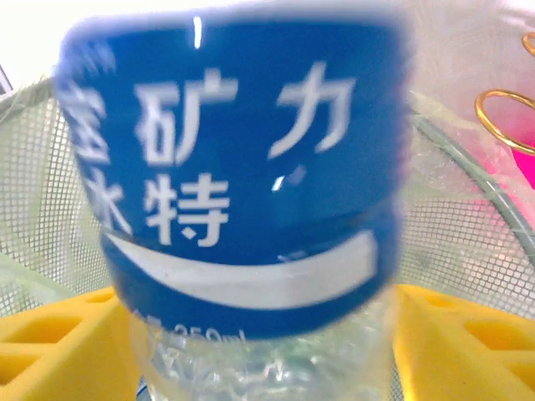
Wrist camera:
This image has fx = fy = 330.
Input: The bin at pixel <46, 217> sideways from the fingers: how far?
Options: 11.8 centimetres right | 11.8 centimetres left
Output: 11.8 centimetres left
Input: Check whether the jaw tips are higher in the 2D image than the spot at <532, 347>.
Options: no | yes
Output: yes
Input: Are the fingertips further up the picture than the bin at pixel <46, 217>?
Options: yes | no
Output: no
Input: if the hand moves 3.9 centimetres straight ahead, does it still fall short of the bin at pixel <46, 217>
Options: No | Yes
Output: Yes
